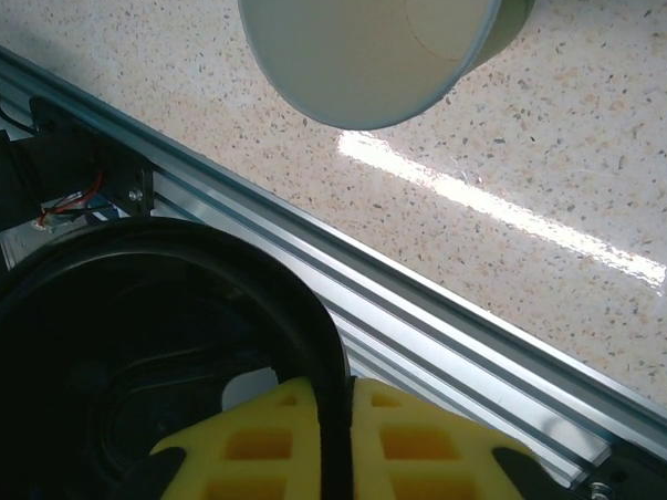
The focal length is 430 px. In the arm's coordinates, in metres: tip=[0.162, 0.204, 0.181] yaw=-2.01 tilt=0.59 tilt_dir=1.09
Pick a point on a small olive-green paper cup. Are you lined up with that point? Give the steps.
Small olive-green paper cup: pixel (384, 35)
Spot straight below the gripper: (521, 185)
Gap right in the picture ≈ -0.065 m
Gap up in the picture ≈ 0.071 m
Picture right, in the arm's axes = (cos(yaw), sin(yaw)) = (cos(-2.01), sin(-2.01)) = (-0.425, -0.905)
Picture up, in the arm's axes = (-sin(yaw), cos(yaw)) = (0.905, -0.425)
Move = gap right × picture right + gap up × picture up = -0.065 × (-0.425, -0.905) + 0.071 × (0.905, -0.425) = (0.092, 0.029) m
Goal = tip + move = (0.162, 0.204) + (0.092, 0.029) = (0.254, 0.233) m
Length of the move = √(0.092² + 0.029²) = 0.096 m
Lined up (within 0.02 m)? 0.096 ≥ 0.02, so no
